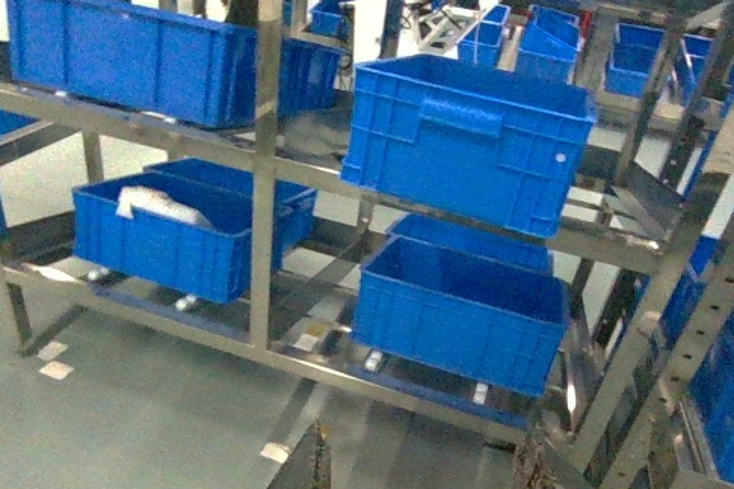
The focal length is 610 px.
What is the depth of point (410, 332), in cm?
124.6
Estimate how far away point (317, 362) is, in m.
1.234
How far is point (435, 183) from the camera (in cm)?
83.8
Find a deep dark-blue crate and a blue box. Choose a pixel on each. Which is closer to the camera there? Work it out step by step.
Deep dark-blue crate: pixel (203, 263), depth ≈ 132.4 cm
Blue box: pixel (465, 139), depth ≈ 79.7 cm
Compare the depths: 79.7 < 132.4
Closer: blue box
